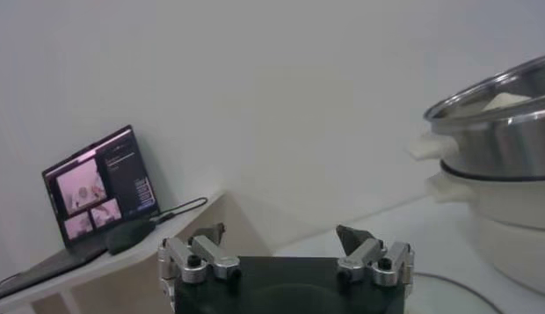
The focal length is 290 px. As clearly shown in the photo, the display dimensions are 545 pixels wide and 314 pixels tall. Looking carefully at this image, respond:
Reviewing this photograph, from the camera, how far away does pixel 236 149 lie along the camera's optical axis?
74.5cm

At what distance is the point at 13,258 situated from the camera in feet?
3.258

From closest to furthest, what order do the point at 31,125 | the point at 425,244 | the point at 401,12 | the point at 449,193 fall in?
the point at 449,193 < the point at 425,244 < the point at 401,12 < the point at 31,125

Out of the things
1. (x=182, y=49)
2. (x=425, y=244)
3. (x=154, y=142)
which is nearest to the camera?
(x=425, y=244)

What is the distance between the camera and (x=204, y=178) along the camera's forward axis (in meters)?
0.779

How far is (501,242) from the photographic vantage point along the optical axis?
33.8cm

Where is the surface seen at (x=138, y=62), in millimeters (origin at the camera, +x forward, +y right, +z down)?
(765, -357, -250)

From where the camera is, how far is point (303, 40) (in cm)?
66.3

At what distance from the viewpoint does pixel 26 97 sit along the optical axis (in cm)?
86.5

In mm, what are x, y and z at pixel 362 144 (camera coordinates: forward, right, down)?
(674, 210, -29)

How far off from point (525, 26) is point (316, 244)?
60.9 centimetres

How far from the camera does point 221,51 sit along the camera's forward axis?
709mm

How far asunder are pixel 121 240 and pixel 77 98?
536 millimetres

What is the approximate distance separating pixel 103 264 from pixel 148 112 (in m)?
0.430

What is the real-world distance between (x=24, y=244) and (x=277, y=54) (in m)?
1.056

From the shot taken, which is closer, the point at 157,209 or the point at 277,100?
the point at 277,100

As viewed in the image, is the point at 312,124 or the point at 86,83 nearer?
the point at 312,124

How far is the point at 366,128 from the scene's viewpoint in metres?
0.666

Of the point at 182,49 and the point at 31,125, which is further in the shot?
the point at 31,125

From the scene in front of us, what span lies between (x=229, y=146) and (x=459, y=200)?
0.527 meters

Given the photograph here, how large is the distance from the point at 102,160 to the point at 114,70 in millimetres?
254

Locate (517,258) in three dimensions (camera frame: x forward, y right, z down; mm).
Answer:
(325, 277, 114)

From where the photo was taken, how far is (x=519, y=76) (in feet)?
1.390
